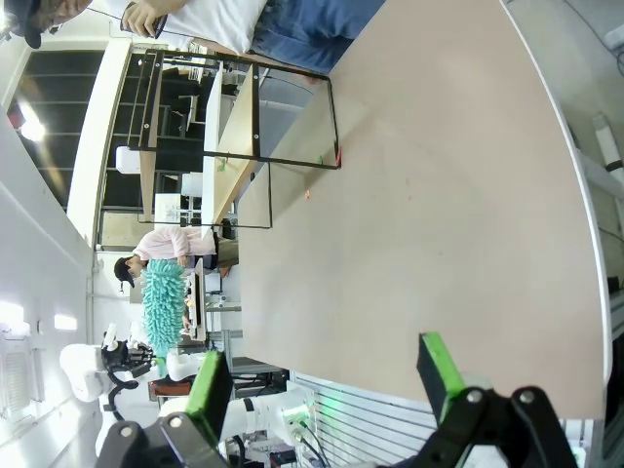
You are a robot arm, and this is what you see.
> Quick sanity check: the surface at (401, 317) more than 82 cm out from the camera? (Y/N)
N
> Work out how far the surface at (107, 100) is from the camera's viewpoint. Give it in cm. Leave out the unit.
500.7
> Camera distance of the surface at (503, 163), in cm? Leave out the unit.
30.7
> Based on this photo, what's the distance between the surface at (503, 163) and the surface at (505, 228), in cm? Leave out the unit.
6.5
